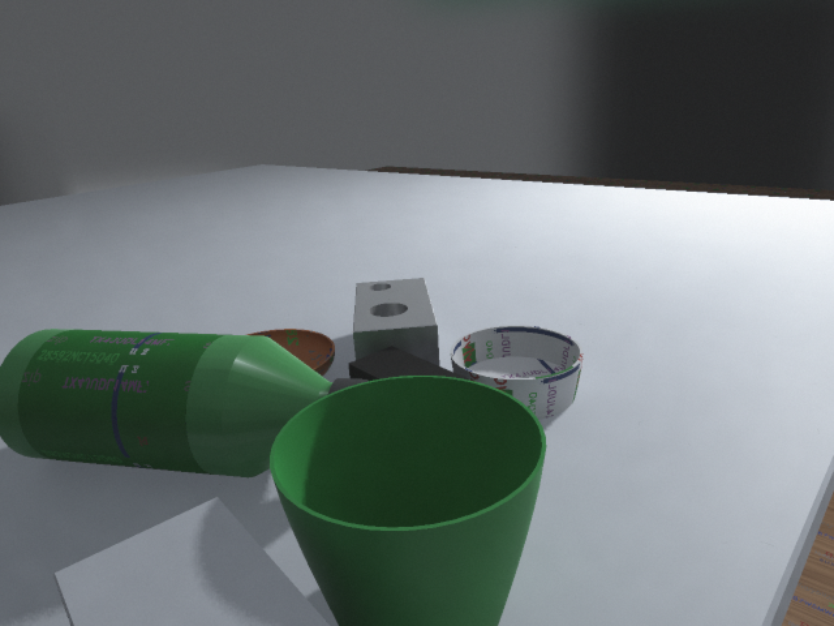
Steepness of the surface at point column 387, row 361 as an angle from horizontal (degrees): 0
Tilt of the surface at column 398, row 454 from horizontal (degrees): 78
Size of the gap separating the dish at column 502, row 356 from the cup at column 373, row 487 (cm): 8.7
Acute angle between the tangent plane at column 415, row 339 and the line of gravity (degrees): 0
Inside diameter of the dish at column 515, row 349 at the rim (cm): 7.2
